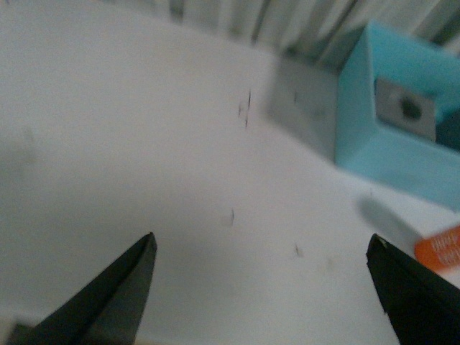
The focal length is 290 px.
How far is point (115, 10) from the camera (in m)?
0.48
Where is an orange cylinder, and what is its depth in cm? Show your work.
Position in the image: (436, 251)
Opposite edges: (435, 235), (448, 267)
Size in pixels = sqrt((448 - 435)**2 + (267 - 235)**2) = 35 px
True size ~ 3.9 cm
Depth = focal length * true size / size in pixels = 290 * 3.9 / 35 = 32.3 cm
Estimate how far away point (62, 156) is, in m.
0.34
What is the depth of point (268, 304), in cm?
30.3
